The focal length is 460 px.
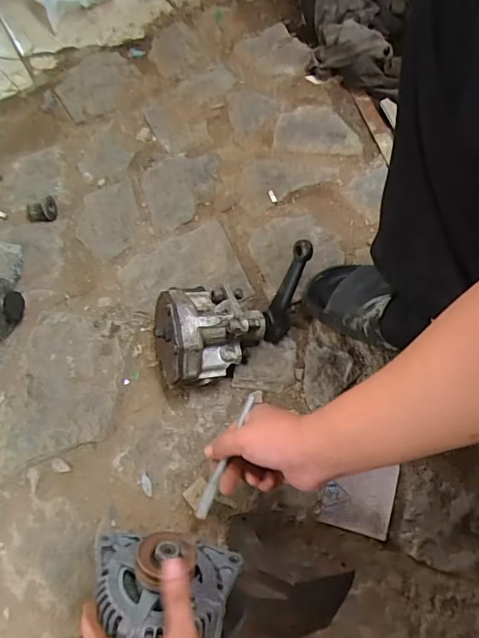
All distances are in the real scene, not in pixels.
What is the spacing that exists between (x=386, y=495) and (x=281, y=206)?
49.4 centimetres

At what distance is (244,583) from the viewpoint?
529 millimetres

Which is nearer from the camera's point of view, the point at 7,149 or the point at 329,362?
the point at 329,362

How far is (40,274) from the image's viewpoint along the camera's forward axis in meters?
0.801

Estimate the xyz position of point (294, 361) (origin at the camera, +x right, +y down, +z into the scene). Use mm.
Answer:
(84, 65, 709)

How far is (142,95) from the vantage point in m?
0.965

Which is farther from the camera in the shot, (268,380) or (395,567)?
(268,380)

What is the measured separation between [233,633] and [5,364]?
0.500m

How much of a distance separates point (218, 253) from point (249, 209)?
106mm

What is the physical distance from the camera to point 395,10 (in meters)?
0.865

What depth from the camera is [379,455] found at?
0.408m

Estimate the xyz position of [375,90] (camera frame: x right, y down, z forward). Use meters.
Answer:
(0.260, -0.437, 0.883)

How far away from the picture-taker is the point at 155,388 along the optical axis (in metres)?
0.716

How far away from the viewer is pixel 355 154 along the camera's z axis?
2.799 feet

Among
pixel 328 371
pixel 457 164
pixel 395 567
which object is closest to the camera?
pixel 457 164

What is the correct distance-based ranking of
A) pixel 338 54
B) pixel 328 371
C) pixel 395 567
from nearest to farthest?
pixel 395 567
pixel 328 371
pixel 338 54

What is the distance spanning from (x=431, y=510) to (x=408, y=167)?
0.427 metres

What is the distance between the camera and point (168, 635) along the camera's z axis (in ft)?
1.300

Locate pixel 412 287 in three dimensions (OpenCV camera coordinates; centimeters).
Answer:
(21.4, -3.9, 57.6)

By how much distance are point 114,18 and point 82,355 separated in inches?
33.86

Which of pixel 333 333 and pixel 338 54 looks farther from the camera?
pixel 338 54

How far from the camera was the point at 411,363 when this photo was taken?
372 millimetres

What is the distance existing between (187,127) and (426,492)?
77.2 cm
